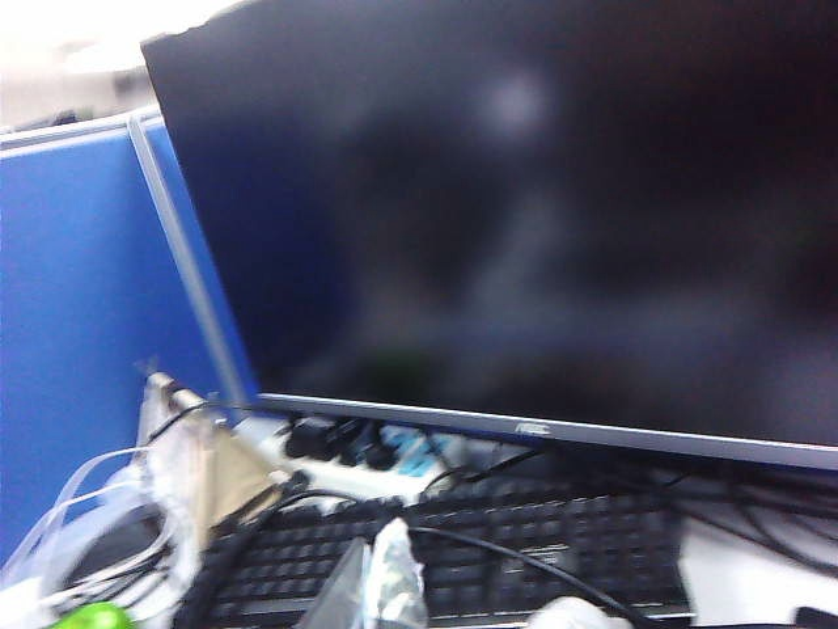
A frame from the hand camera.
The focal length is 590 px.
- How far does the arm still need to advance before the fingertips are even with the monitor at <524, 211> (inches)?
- about 12.6 inches
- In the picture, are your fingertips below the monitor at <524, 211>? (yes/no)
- yes
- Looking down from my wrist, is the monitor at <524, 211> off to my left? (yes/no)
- no
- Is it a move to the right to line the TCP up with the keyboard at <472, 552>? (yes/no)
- yes
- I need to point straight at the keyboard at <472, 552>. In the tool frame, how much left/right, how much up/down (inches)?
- 1.6 inches right / 13.5 inches down
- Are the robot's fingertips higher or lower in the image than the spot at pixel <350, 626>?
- higher
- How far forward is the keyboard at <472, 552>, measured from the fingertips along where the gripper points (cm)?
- about 25.5 centimetres
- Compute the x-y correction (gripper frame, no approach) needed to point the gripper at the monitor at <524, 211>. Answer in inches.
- 2.7 inches right / 2.8 inches down
